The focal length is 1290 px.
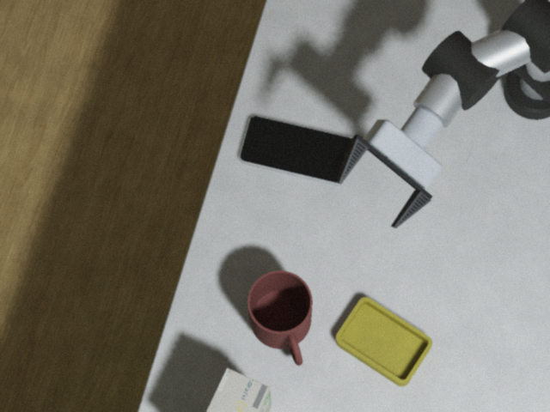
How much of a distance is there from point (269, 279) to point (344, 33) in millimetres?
419

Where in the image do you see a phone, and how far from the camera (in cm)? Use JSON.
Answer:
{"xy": [293, 149], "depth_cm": 186.1}

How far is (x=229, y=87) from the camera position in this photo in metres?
2.56

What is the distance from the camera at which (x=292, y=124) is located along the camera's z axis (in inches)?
73.72

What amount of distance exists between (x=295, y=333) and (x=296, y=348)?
0.02 meters

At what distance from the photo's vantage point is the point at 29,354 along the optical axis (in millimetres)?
2402

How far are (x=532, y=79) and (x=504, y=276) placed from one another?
0.909 feet

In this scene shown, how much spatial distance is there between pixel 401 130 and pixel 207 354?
1.414ft

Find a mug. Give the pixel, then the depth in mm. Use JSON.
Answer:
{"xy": [281, 311], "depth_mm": 1793}

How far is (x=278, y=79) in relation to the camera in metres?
1.90

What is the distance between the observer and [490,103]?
74.33 inches

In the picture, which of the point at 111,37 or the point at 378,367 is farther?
the point at 111,37

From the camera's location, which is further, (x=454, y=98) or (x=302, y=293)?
(x=302, y=293)

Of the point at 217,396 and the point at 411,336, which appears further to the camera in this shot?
the point at 411,336

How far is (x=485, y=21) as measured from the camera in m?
1.93

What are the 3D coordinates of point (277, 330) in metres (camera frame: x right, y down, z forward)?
(0.003, 0.171, 1.785)

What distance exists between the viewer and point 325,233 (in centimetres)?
183.1

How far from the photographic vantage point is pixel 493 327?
5.862ft

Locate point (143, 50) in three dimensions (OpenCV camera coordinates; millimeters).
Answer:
(-264, -312, 2587)
